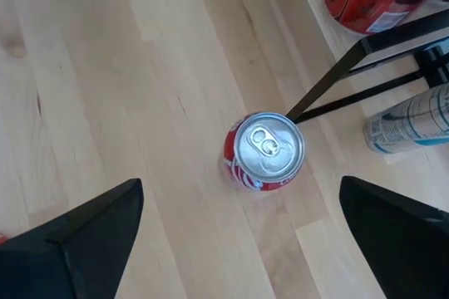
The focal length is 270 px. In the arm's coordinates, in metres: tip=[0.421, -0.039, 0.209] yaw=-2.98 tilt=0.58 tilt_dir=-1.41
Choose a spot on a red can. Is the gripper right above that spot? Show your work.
Red can: at (368, 17)
Spot straight below the gripper: (225, 206)
Gap right in the picture ≈ 0.088 m
Gap up in the picture ≈ 0.118 m
Picture right, in the arm's axes = (cos(yaw), sin(yaw)) = (cos(-2.98), sin(-2.98)) = (-0.987, -0.161)
Picture up, in the arm's axes = (-sin(yaw), cos(yaw)) = (0.161, -0.987)
Move = gap right × picture right + gap up × picture up = 0.088 × (-0.987, -0.161) + 0.118 × (0.161, -0.987) = (-0.068, -0.131) m
New position = tip + move = (0.421, -0.039) + (-0.068, -0.131) = (0.353, -0.170) m
Length of the move = √((-0.068)² + (-0.131)²) = 0.148 m
Lined up (within 0.02 m)? 0.148 ≥ 0.02, so no
